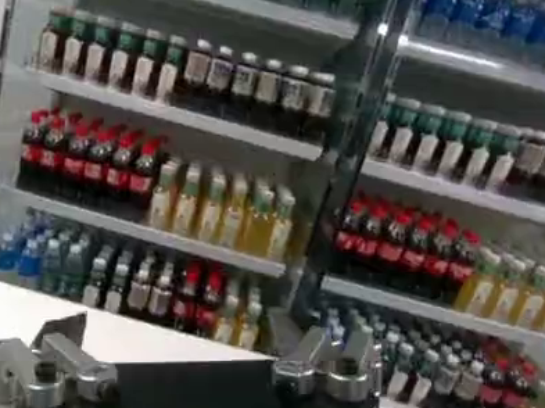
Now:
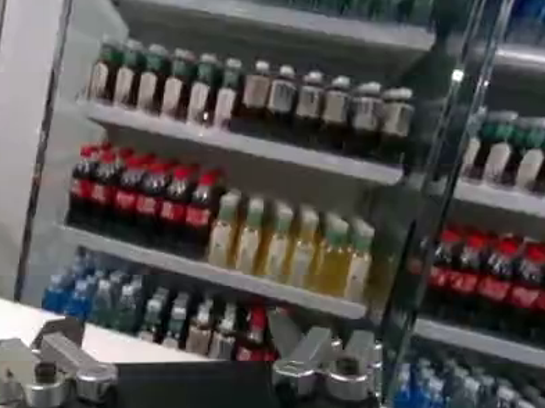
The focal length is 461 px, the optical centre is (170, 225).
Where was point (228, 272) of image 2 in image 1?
[166, 234]
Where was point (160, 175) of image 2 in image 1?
[105, 142]
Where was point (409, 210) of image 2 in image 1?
[324, 182]
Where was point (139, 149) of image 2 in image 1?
[86, 114]
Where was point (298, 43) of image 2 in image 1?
[234, 20]
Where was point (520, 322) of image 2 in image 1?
[408, 280]
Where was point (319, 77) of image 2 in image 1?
[254, 58]
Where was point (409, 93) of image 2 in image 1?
[332, 78]
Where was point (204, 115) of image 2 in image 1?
[148, 88]
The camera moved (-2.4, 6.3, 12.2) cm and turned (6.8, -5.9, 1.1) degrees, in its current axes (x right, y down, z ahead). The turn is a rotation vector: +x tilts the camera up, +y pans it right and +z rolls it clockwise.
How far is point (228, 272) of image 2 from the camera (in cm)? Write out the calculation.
In image 1: (166, 234)
Lens distortion: small
With the camera's turn undone = (166, 234) rotated by (-6.8, 5.9, -1.1) degrees = (215, 289)
Shift in y = 289 - 272 = 17 px
Pixels from centre = 289 - 225 = 64 px
Depth = (focal length · move down - pixels from centre · move ahead) / shift = (461 · 6.3 - 64 · 12.2) / 17 = (2904.3 - 780.8) / 17 = 2123.5 / 17 = 124.9 cm
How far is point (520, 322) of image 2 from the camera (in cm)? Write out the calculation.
In image 1: (408, 280)
Lens distortion: too large to triangulate
Estimated depth ≈ 116.5 cm
